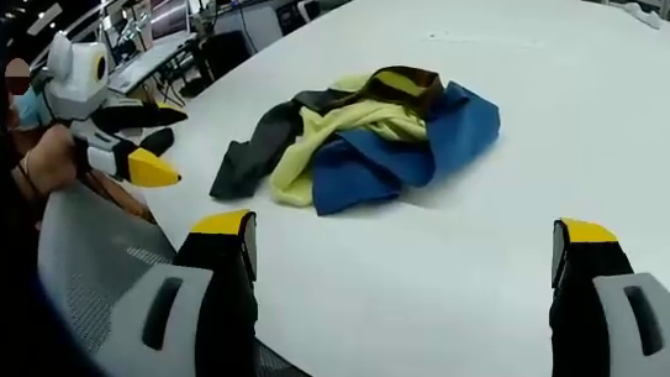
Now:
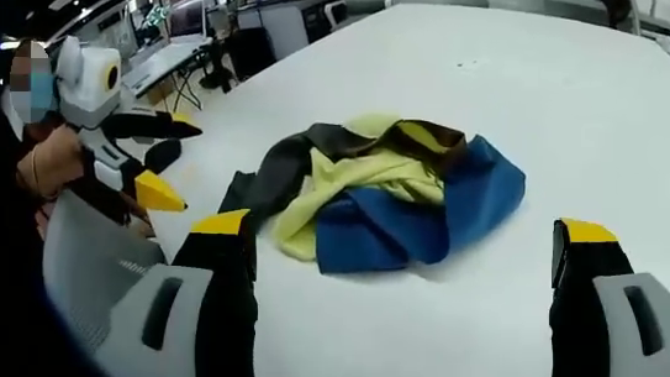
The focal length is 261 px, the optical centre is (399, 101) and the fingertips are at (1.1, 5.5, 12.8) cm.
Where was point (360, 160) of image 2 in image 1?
[347, 107]
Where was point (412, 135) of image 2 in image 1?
[391, 83]
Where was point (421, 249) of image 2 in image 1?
[410, 174]
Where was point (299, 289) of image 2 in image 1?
[298, 234]
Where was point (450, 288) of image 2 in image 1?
[443, 212]
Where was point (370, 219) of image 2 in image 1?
[361, 153]
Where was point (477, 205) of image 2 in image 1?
[458, 136]
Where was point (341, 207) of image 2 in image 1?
[333, 147]
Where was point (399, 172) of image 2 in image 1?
[383, 113]
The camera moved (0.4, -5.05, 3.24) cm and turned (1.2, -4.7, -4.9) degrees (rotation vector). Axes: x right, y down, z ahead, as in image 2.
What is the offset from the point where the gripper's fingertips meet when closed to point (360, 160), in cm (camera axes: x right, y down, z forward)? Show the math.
Same point in image 1: (347, 107)
Lens distortion: small
Without the rotation = (347, 107) rotated by (-1.2, 4.7, 4.9) degrees = (368, 109)
Disparity in y = 109 - 160 = -51 px
Pixels from centre = 109 - 101 = 8 px
Depth = (focal length * move down - pixels from centre * move ahead) / disparity = (261 * (-5.05) - 8 * 3.24) / (-51) = (-1318.05 - 25.92) / (-51) = -1343.97 / (-51) = 26.4 cm
Right of the camera ~ -4.1 cm
Down from the camera ~ 6.2 cm
From the fingertips = (right, down, depth) - fingertips = (-4.1, 6.2, 26.4) - (1.1, 5.5, 12.8) = (-5.2, 0.7, 13.6) cm
Between the fingers? no
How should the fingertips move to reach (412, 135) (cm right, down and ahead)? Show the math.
Same point in image 1: (391, 83)
Lens distortion: small
Without the rotation = (391, 83) rotated by (-1.2, 4.7, 4.9) degrees = (414, 89)
Disparity in y = 89 - 135 = -46 px
Pixels from centre = 89 - 101 = -12 px
Depth = (focal length * move down - pixels from centre * move ahead) / disparity = (261 * (-5.05) - (-12) * 3.24) / (-46) = (-1318.05 - (-38.88)) / (-46) = -1279.17 / (-46) = 27.8 cm
Right of the camera = (x - centre x) * depth / focal length = (412 - 399) * 27.8 / 261 = 1.4 cm
Down from the camera = (y - centre y) * depth / focal length = (135 - 101) * 27.8 / 261 = 3.6 cm
From the fingertips = (right, down, depth) - fingertips = (1.4, 3.6, 27.8) - (1.1, 5.5, 12.8) = (0.3, -1.9, 15.0) cm
Between the fingers? no
